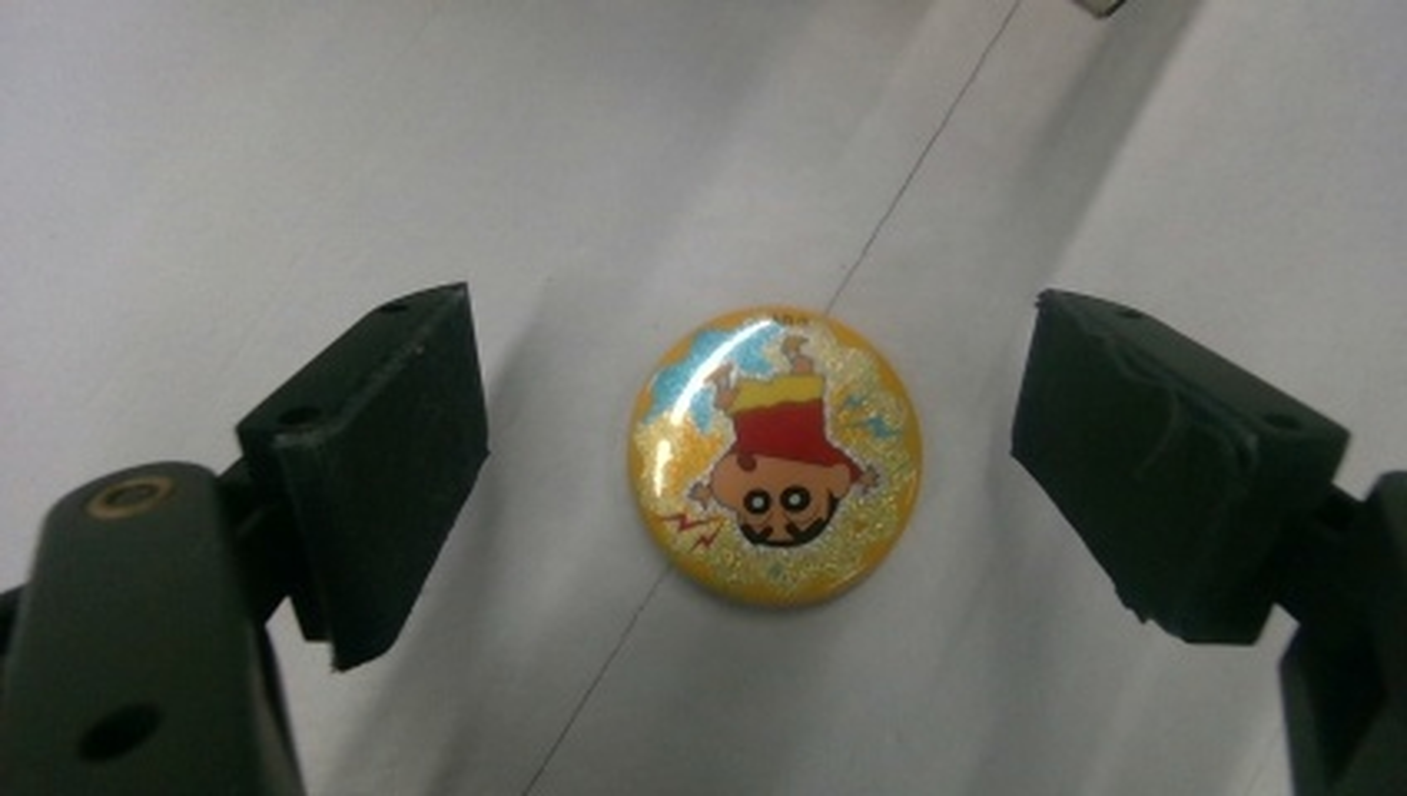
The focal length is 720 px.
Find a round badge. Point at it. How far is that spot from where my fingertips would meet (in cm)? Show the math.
Where the fingertips would meet: pixel (735, 367), depth ~ 10.8 cm
Round badge: pixel (774, 422), depth ~ 10.6 cm
Ahead = object depth - fingertip depth = 10.6 - 10.8 = -0.2 cm
Right of the fingertips ~ 0.6 cm
Down from the fingertips ~ 0.8 cm
Distance = sqrt(ahead**2 + right**2 + down**2) = sqrt((-0.2)**2 + 0.6**2 + 0.8**2) = 1.0 cm
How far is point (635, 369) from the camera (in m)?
0.112
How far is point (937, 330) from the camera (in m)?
0.113
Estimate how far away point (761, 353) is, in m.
0.107
